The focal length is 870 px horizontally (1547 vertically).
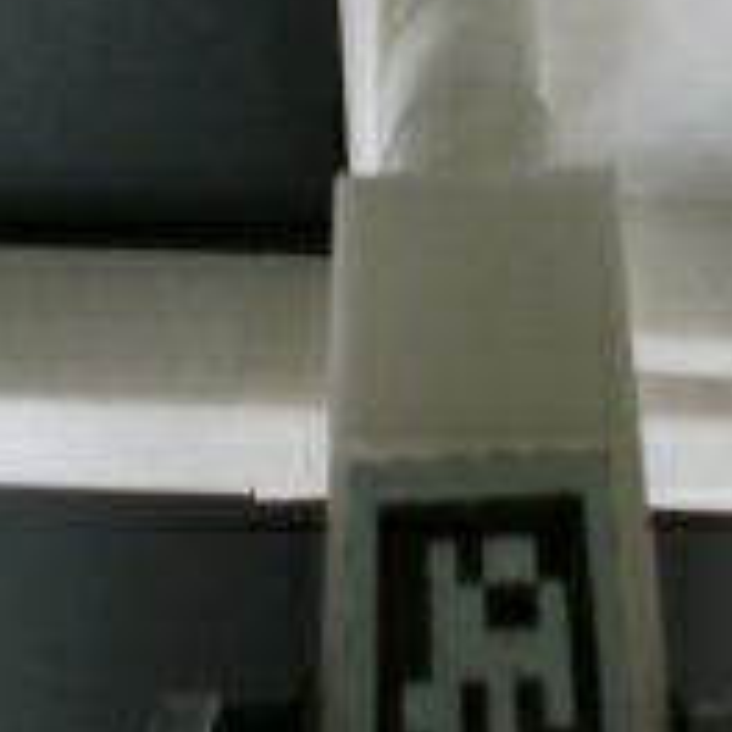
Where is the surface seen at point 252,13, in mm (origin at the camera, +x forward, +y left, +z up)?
(201, 26, 45)

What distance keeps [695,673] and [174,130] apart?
205 millimetres

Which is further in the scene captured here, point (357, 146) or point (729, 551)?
point (729, 551)

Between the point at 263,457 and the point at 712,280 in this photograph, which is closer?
the point at 712,280

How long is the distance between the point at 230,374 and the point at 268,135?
0.035 m

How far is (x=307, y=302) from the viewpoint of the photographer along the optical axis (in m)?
0.226

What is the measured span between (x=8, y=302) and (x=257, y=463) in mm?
70

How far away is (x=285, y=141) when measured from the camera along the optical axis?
0.711ft

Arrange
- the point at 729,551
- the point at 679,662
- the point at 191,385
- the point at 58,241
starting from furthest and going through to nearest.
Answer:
the point at 679,662
the point at 729,551
the point at 58,241
the point at 191,385

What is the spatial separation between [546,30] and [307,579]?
0.150 m

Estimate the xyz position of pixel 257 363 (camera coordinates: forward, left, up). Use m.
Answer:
(0.221, 0.027, 0.000)

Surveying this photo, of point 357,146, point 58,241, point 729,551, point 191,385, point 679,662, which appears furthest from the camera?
point 679,662

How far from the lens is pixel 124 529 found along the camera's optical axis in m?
0.298

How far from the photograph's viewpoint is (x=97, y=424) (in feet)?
0.734

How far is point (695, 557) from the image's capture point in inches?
10.75

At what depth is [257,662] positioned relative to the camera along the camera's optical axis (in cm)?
32.8

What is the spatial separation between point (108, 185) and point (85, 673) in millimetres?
150

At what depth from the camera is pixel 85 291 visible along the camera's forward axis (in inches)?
9.21

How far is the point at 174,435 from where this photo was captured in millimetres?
222

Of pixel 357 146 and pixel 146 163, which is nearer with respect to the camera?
pixel 357 146

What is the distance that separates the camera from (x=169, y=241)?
0.777 feet

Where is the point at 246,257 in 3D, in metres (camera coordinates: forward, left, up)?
(0.233, 0.031, 0.016)

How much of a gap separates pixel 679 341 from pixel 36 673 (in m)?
0.258
